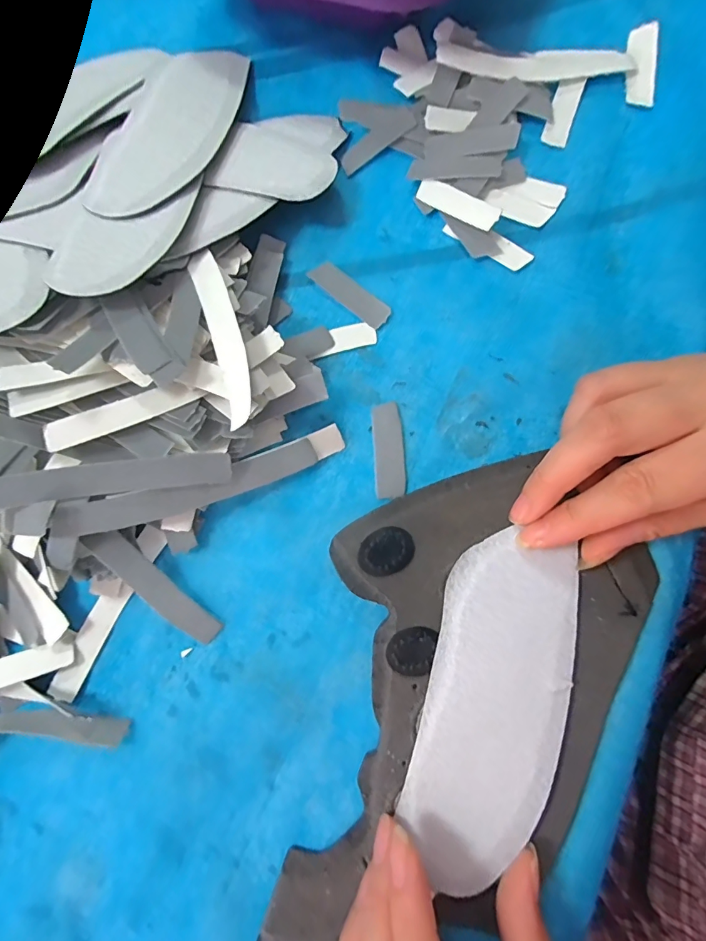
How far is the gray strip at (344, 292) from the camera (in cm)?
22.0
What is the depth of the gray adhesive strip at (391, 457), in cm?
20.5
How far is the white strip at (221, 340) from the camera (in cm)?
18.6
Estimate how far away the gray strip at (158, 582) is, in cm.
19.1
